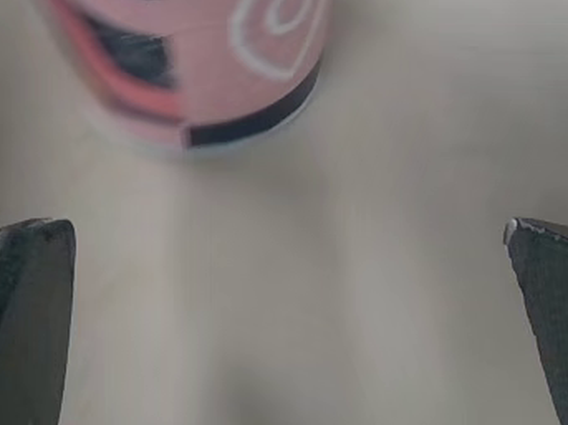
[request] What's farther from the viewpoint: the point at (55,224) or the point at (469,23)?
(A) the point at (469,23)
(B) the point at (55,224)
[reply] A
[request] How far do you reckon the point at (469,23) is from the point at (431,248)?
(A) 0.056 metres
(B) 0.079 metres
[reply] A
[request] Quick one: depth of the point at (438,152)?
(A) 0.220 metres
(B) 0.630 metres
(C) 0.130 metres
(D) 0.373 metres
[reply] C
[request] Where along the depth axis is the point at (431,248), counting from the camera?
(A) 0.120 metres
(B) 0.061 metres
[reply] A
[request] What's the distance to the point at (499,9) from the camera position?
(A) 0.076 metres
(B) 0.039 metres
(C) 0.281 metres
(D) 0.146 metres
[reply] D
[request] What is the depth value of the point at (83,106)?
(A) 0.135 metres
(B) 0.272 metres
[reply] A
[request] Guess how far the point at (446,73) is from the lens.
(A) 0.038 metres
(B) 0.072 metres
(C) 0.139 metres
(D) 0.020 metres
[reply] C
